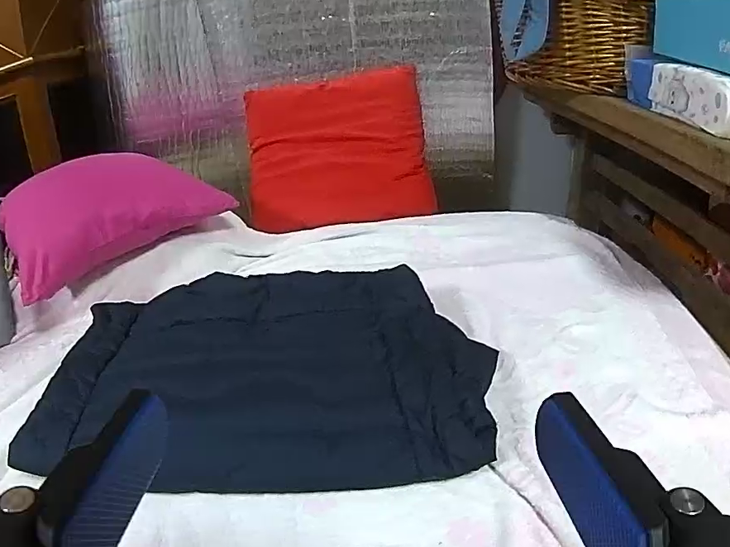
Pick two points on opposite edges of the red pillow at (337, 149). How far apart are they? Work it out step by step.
True size: about 39.3 cm
Opposite edges: (250, 160), (423, 139)
Size in the image = sqrt((423 - 250)^2 + (160 - 139)^2) = 174 px
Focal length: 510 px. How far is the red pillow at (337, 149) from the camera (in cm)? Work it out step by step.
Depth = focal length * true size / size in the image = 510 * 39.3 / 174 = 115.2 cm
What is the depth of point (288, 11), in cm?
109.9
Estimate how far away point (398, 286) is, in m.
0.635
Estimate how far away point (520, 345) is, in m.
0.595
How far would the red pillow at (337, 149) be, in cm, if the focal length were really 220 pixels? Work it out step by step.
Depth = focal length * true size / size in the image = 220 * 39.3 / 174 = 49.7 cm
